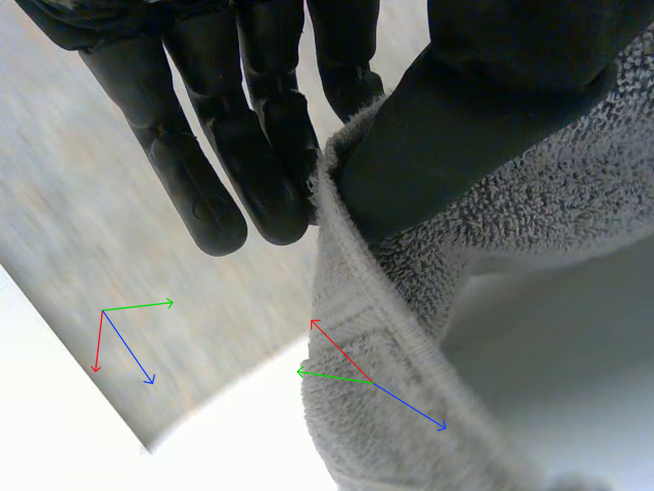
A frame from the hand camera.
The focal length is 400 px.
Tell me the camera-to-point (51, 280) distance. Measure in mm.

574 mm

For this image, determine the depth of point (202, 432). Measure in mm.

532 mm

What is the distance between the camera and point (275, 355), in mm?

625 mm

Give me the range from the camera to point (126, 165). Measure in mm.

576 mm

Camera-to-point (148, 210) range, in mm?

585 mm

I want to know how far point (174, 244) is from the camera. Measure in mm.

594 mm

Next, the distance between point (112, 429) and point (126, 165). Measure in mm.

375 mm

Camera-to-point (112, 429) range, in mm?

560 mm

